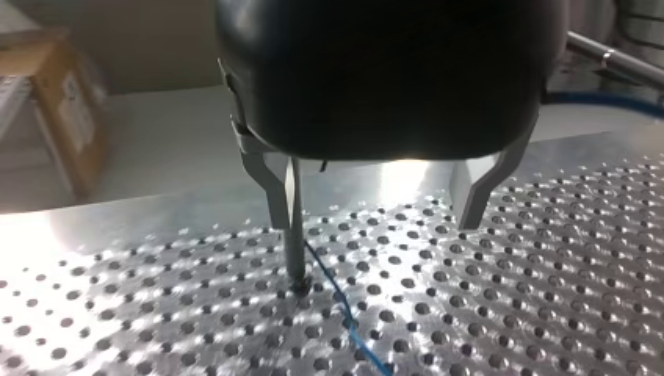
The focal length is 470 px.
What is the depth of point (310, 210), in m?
0.325
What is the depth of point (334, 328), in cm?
24.2
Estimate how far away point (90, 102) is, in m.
1.670
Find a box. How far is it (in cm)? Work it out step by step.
Pixel: (38, 52)
Edge pixels: (23, 32), (95, 185)
Size in the image = √((95 - 23)² + (185 - 32)²) = 169 px
Actual size ≈ 55.0 cm
Depth = focal length · actual size / size in the image = 470 · 55.0 / 169 = 153.0 cm
